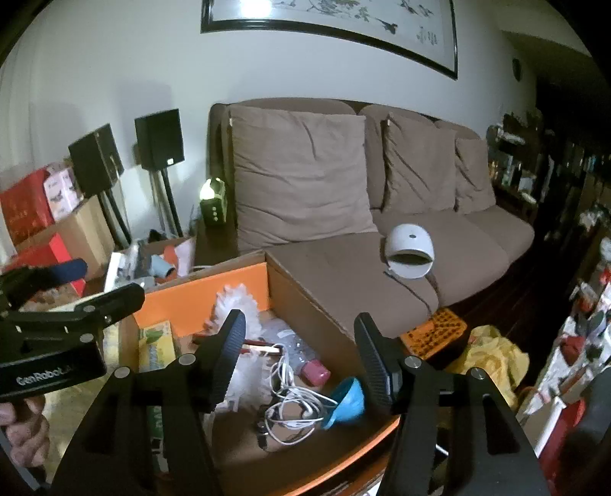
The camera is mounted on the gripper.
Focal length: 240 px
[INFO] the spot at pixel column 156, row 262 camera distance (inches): 25.7
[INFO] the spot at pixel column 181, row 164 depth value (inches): 36.5
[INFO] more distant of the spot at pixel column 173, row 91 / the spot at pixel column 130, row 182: spot at pixel column 130, row 182
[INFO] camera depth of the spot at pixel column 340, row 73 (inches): 36.1
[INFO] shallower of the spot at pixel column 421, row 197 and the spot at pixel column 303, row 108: spot at pixel column 303, row 108
